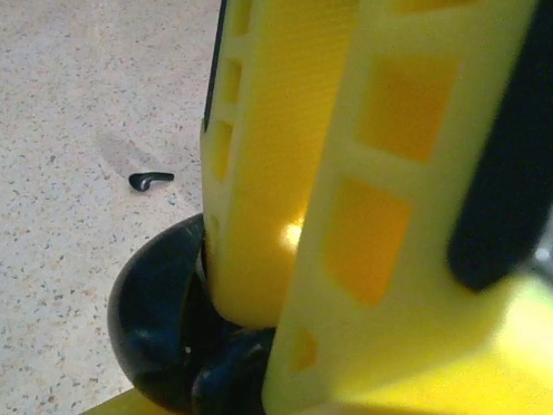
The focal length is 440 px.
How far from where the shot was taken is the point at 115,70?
412mm

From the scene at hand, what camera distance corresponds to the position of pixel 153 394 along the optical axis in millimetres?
58

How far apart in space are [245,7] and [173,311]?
0.049 meters

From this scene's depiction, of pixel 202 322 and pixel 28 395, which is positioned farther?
pixel 28 395

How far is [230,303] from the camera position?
69 millimetres

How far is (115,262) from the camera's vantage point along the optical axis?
272 millimetres

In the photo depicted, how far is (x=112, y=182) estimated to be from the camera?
0.317m

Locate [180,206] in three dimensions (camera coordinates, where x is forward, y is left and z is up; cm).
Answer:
(31.3, 6.9, 0.0)

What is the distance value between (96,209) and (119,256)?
0.044 meters

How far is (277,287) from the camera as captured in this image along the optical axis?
2.80 inches

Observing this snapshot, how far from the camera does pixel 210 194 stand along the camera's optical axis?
78 mm

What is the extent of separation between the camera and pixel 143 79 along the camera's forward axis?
0.410 metres

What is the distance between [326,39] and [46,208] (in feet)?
0.919

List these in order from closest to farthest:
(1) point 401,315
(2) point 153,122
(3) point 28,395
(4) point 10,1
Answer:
(1) point 401,315 < (3) point 28,395 < (2) point 153,122 < (4) point 10,1

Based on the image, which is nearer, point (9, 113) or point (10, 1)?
point (9, 113)

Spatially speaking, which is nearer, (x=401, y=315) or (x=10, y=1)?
(x=401, y=315)

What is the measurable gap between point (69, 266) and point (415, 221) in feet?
0.894

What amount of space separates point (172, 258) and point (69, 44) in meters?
0.438

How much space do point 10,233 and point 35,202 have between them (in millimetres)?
28

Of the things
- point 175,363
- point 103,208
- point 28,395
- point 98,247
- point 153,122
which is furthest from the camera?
point 153,122

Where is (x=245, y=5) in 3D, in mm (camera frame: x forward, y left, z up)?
(71, 5, 33)

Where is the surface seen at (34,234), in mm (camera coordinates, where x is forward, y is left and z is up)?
(276, 155, -18)

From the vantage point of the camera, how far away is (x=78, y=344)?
23.4 centimetres
